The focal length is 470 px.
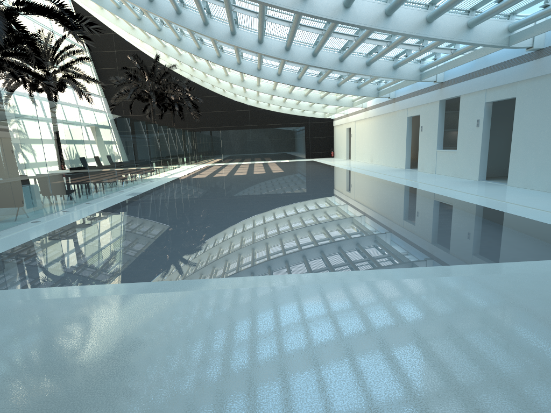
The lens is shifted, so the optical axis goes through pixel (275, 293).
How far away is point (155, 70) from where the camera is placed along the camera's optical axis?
1097 inches

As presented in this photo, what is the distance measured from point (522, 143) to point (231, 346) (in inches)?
460

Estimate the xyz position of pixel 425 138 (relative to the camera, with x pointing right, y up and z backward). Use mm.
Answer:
(6017, 6238, -18836)

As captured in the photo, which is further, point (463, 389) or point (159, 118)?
point (159, 118)

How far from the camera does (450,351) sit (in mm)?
3125

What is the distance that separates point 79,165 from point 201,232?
7155 mm

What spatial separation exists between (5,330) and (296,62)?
15286 mm

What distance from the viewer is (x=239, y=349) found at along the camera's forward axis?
10.9ft

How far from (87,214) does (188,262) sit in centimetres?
641

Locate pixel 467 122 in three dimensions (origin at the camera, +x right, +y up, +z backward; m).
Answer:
(6.15, 5.49, -15.01)

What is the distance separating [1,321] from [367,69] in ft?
52.0

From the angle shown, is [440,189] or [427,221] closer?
[427,221]

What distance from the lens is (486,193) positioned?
11294 mm

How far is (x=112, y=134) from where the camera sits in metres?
16.6

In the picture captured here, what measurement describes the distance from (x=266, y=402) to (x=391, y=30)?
10.8 m

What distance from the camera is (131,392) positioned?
279 centimetres

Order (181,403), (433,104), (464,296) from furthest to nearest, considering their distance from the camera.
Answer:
(433,104) > (464,296) > (181,403)

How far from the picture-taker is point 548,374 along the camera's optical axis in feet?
9.13

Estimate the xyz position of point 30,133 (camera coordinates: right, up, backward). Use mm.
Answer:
(-5510, 3609, -10569)

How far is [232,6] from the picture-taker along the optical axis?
13146 millimetres

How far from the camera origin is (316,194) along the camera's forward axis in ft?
43.8

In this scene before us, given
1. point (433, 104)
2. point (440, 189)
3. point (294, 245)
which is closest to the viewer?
point (294, 245)

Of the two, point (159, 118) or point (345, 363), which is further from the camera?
point (159, 118)
